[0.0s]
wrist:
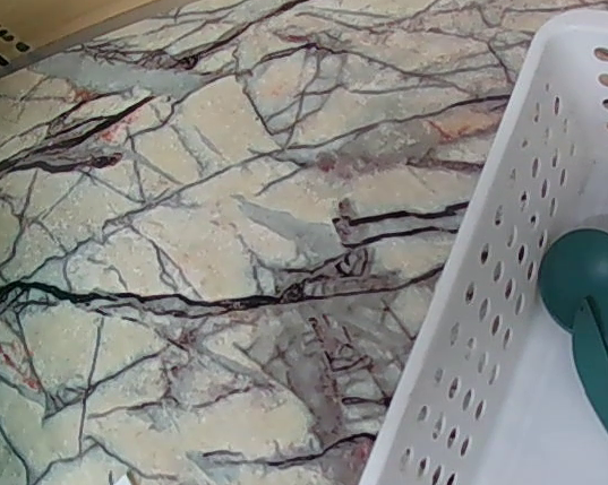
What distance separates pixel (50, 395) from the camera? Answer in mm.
roughly 416 mm
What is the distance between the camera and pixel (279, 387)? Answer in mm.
roughly 349 mm
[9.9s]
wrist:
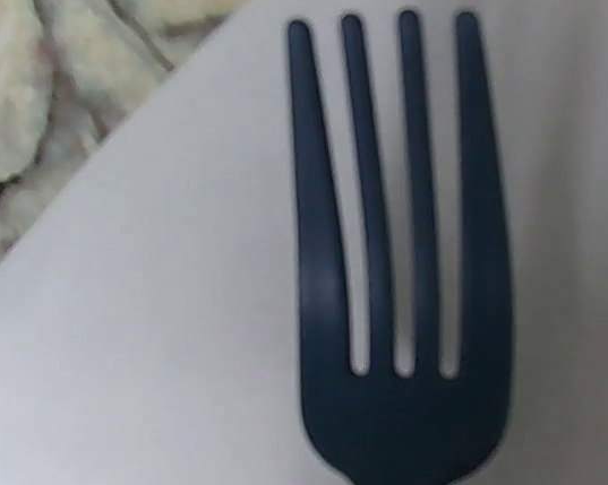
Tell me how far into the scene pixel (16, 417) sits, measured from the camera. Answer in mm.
roughly 121 mm
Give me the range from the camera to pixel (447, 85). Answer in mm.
roughly 86 mm
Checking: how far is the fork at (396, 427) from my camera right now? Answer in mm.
roughly 78 mm
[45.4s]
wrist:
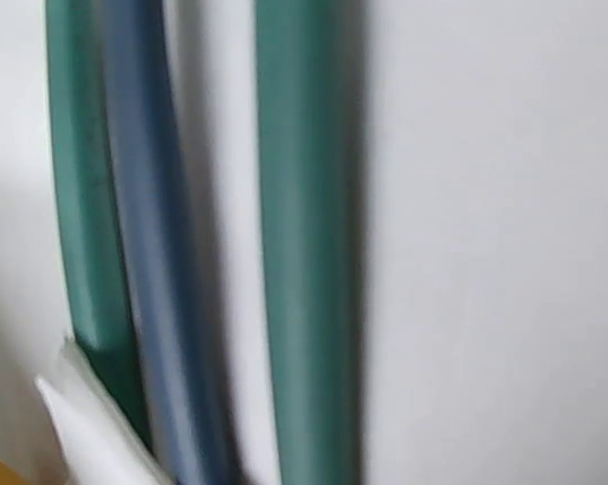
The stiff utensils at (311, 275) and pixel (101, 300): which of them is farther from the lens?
pixel (101, 300)
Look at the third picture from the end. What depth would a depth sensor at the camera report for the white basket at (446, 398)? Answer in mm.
roughly 251 mm
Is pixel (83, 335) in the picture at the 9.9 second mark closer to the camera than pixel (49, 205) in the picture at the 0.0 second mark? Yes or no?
yes
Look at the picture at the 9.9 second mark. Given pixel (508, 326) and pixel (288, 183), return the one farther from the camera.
pixel (288, 183)
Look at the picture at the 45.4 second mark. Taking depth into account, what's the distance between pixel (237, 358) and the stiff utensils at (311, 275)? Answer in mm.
roughly 20 mm
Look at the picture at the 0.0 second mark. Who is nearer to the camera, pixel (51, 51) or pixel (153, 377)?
pixel (153, 377)
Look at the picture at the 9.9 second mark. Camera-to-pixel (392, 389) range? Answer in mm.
roughly 78 mm
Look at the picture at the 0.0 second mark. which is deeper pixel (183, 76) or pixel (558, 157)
pixel (183, 76)
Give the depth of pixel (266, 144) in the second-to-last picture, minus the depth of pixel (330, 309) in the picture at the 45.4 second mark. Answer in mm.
33 mm
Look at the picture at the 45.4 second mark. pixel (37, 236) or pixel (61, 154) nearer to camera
pixel (61, 154)
